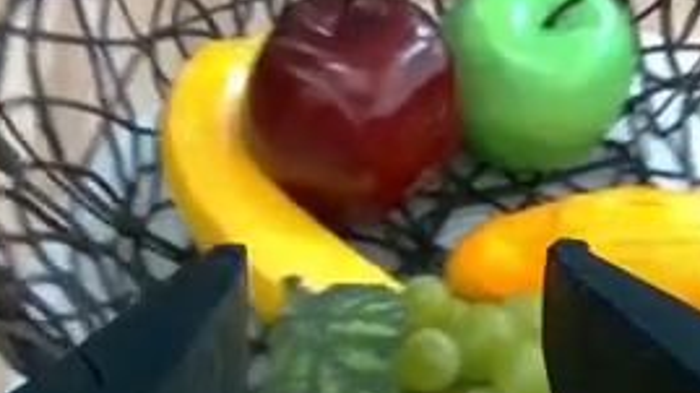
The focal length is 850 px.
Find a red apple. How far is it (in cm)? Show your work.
Pixel: (350, 94)
Endpoints: (248, 119), (454, 96)
Size in pixels = √((454 - 248)² + (119 - 96)²) = 207 px
Physical size ≈ 7.2 cm
Distance = focal length × physical size / size in pixels = 850 × 7.2 / 207 = 29.6 cm
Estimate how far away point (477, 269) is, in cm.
27.2
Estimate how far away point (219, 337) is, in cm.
8.6
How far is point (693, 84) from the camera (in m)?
0.36
